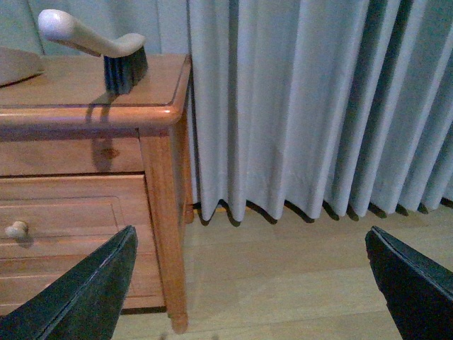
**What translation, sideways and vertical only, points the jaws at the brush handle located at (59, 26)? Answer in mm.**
Shift 149 mm to the left and 59 mm up.

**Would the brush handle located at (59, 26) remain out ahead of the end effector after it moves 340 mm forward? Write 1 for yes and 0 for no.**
0

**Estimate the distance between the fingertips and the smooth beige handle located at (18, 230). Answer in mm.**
approx 431 mm

